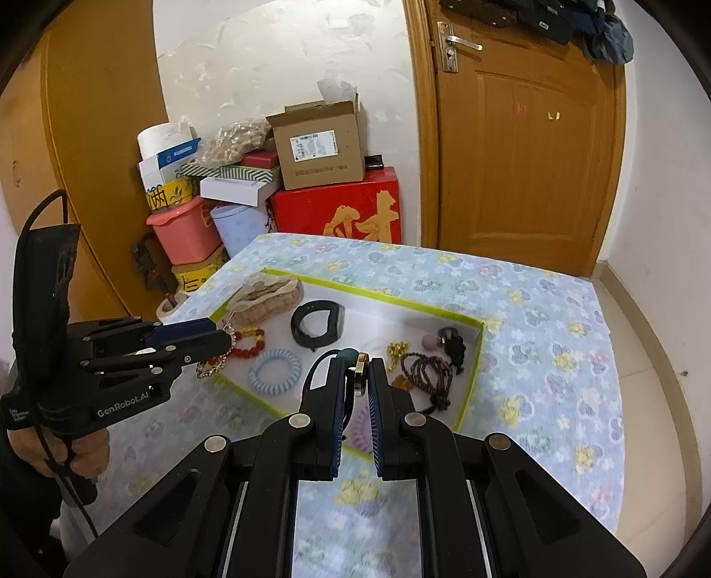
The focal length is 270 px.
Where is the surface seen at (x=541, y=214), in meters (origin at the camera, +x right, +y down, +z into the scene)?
(0.736, -0.331, 0.854)

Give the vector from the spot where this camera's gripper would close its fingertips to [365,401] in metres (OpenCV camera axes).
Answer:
(0.008, 0.053, 0.097)

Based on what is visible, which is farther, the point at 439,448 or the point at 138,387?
the point at 138,387

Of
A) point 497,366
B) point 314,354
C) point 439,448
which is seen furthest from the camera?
point 314,354

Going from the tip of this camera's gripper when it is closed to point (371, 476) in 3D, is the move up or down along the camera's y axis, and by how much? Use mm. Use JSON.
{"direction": "down", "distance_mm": 99}

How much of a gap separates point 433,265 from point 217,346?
0.954ft

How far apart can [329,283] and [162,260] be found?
83.2 centimetres

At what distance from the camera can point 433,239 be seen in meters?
1.018

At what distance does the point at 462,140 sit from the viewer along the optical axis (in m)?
0.731

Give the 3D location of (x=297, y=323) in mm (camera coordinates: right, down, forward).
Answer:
(-62, 27, 293)

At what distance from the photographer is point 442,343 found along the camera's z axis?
9.72 inches

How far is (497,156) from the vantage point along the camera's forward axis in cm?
74.5

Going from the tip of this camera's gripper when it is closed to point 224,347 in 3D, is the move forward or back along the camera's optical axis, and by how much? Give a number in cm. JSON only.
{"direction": "forward", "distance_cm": 4.7}

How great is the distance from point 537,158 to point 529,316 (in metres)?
0.815

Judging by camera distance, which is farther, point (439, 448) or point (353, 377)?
point (353, 377)

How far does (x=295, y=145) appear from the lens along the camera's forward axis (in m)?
0.689

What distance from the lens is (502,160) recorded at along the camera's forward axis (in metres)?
0.751

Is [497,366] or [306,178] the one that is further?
[306,178]

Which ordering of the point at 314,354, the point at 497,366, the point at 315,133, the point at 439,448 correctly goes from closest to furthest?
the point at 439,448 → the point at 497,366 → the point at 314,354 → the point at 315,133

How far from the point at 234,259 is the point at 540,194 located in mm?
1034

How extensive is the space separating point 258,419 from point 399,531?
15.6 cm

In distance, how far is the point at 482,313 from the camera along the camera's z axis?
0.943ft

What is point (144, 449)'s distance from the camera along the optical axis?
0.627 ft

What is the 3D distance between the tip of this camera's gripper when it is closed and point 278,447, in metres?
0.071

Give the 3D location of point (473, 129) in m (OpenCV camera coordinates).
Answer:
(0.382, -0.543, 0.699)

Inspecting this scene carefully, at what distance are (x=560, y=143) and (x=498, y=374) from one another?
0.973 meters

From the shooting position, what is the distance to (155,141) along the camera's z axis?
61.0cm
